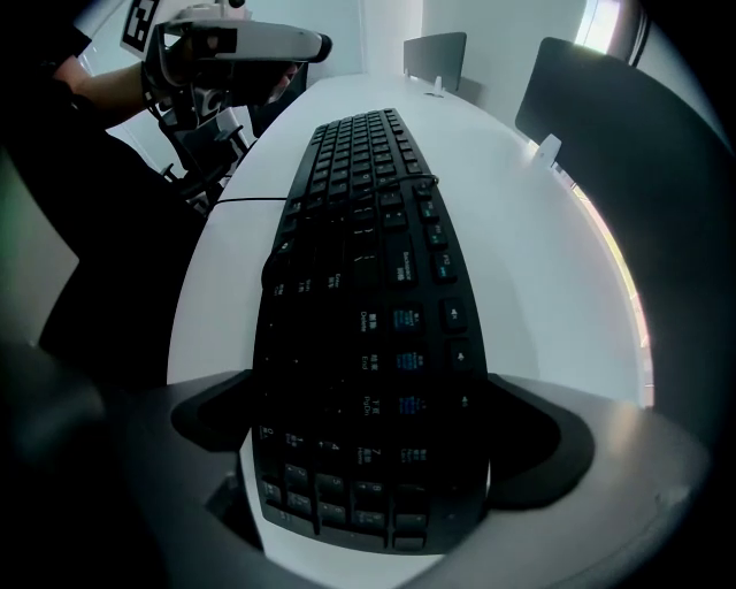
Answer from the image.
Q: the depth at point <390, 216>? Tell me briefly.
A: That's 116mm.
Q: I'd like the distance from the camera to point <483, 307>. Tell me briefly.
A: It's about 107mm away.
Q: What's nearer the camera in this picture, point <267, 237> or point <518, 280>? Tell me briefly.
A: Point <518, 280> is nearer the lens.
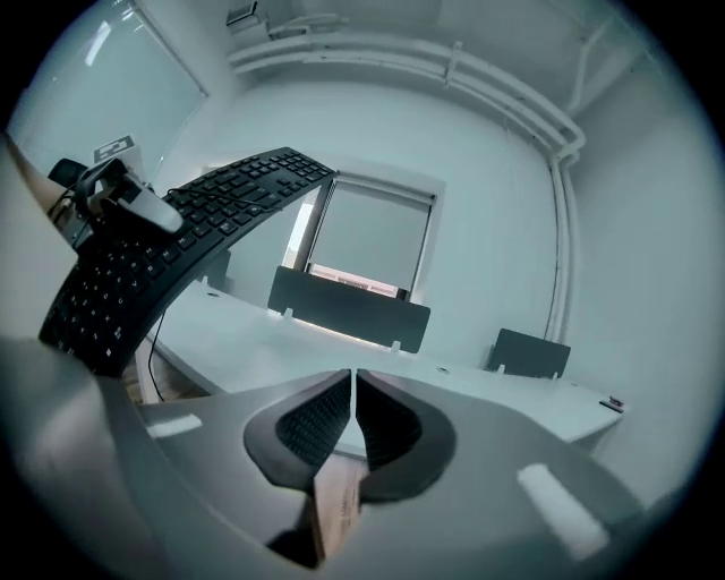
Q: the depth at point <376, 259>? Tell me briefly.
A: That's 1076mm.
Q: I'd like the distance from the camera to point <394, 329>. Tell me briefly.
A: It's about 783mm away.
Q: What's nearer the camera in this picture, point <442, 297> or point <402, 289>? Tell me briefly.
A: Point <442, 297> is nearer the lens.
